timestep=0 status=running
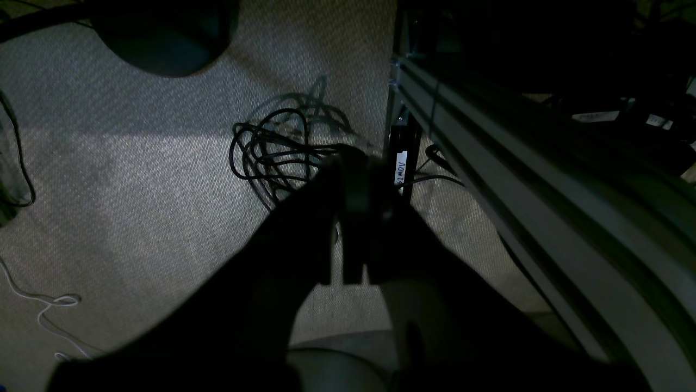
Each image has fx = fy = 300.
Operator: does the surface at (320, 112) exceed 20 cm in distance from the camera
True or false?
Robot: True
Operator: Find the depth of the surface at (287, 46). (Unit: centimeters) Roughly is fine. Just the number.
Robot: 52
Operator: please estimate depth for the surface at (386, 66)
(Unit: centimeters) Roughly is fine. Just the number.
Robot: 54
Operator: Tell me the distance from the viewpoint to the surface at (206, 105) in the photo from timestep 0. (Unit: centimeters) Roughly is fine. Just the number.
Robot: 56
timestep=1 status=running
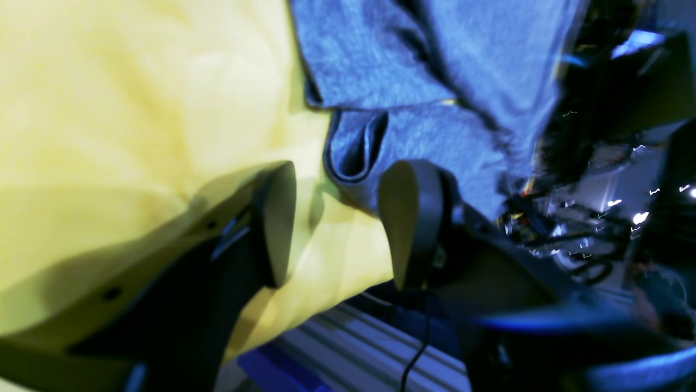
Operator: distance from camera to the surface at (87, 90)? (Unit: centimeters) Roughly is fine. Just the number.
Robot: 7
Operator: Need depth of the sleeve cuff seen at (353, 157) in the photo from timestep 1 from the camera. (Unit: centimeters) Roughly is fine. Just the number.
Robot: 14
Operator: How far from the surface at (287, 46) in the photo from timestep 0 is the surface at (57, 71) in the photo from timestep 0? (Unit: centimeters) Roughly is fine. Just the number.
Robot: 42
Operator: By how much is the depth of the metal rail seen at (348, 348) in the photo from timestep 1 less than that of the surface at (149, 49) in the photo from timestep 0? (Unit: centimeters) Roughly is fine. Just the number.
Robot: 20
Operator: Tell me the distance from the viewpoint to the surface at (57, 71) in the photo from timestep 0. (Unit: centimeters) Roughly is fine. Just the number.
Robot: 52
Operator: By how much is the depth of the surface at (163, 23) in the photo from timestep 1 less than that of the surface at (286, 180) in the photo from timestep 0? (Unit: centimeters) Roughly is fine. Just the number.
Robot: 57
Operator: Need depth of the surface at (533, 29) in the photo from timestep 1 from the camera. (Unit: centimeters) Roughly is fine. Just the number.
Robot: 38
